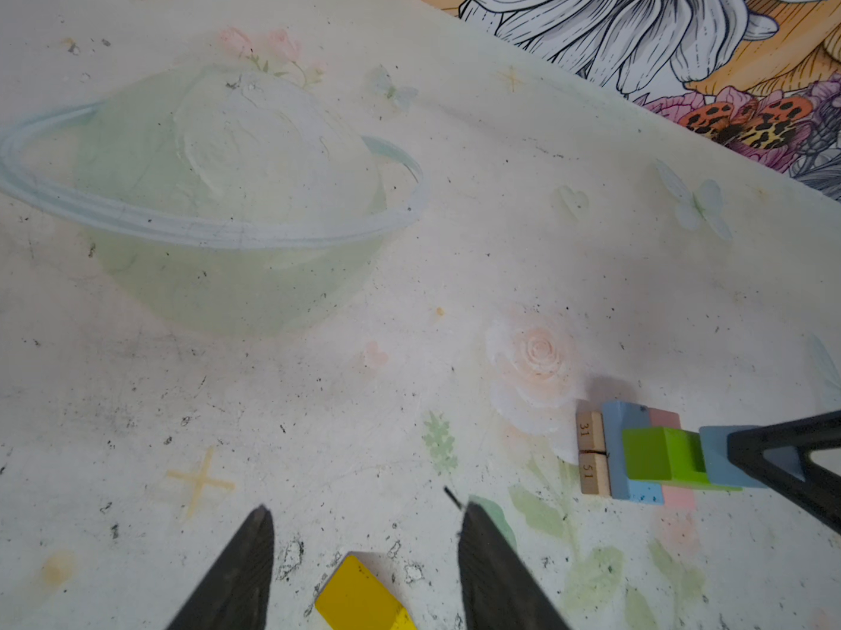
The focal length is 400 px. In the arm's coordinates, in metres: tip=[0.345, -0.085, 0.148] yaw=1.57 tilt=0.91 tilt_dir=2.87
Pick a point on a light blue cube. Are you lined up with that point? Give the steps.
Light blue cube: at (717, 455)
Spot straight below the gripper: (282, 509)
Error right in the image ≈ 0.229 m
Error up in the image ≈ 0.023 m
Image right, in the arm's axes = (cos(yaw), sin(yaw)) = (cos(1.57), sin(1.57)) = (0.001, 1.000)
Image up, in the arm's axes = (-sin(yaw), cos(yaw)) = (-1.000, 0.001)
Move = error right * image right + error up * image up = 0.229 * (0.001, 1.000) + 0.023 * (-1.000, 0.001) = (-0.023, 0.229) m
Goal = tip + move = (0.345, -0.085) + (-0.023, 0.229) = (0.322, 0.144) m
Distance to move = sqrt((-0.023)^2 + 0.229^2) = 0.230 m
Lined up (within 0.02 m)? 0.230 >= 0.02, so no
